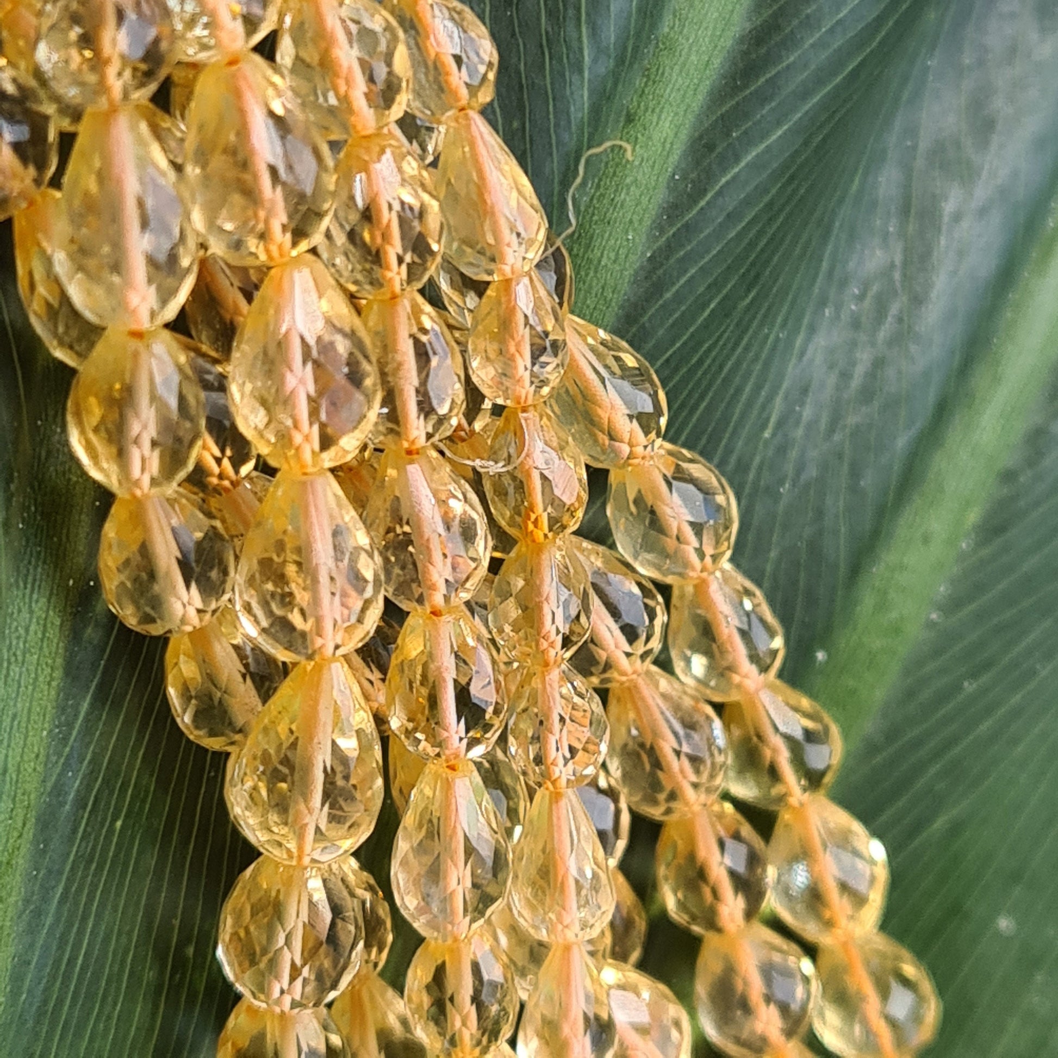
longest side of the faceted teardrop bead at (123, 225): 1.1cm
required jaw opening for the faceted teardrop bead at (123, 225): 0.7cm
depth reading for the faceted teardrop bead at (123, 225): 8.7cm
